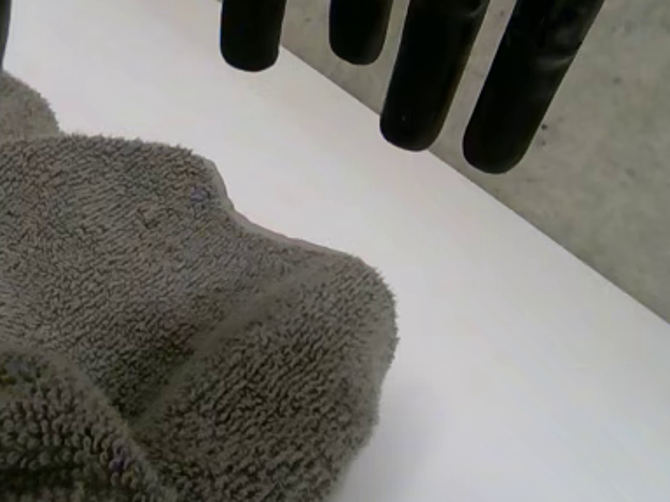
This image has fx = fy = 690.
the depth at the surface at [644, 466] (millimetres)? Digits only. 392
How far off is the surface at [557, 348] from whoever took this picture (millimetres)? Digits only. 465
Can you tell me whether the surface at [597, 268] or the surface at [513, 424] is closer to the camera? surface at [513, 424]
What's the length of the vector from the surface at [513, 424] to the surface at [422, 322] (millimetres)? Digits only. 78
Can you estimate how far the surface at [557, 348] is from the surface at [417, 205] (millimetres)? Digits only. 163
